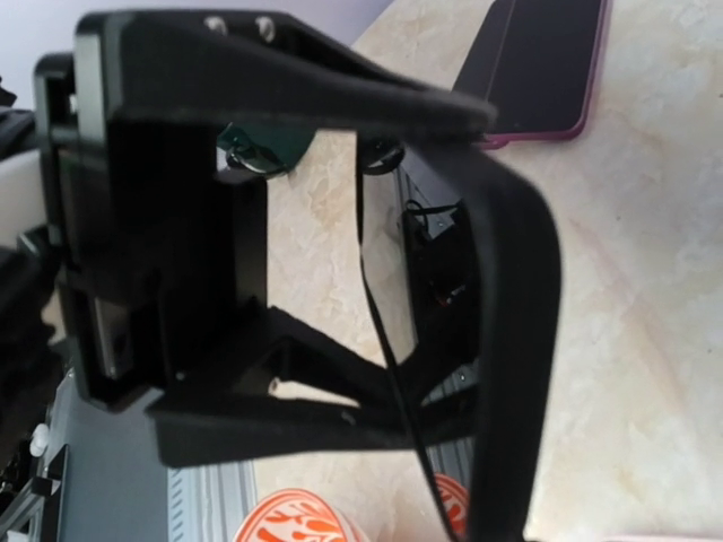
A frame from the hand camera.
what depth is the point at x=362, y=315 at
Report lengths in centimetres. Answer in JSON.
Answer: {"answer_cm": 41.3}
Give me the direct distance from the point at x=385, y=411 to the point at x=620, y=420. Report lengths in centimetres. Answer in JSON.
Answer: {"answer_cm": 14.9}
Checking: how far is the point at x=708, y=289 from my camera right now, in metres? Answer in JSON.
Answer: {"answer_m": 0.236}
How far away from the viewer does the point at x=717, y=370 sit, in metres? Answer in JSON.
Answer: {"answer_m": 0.219}
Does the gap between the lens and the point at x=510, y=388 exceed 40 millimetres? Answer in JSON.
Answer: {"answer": true}
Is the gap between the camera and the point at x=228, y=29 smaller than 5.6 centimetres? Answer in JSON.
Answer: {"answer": false}
